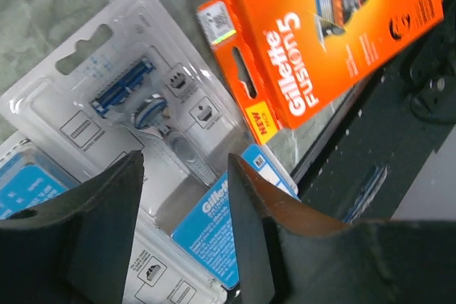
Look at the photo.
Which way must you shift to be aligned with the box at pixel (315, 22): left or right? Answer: Right
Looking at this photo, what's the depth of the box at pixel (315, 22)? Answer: 20.7 centimetres
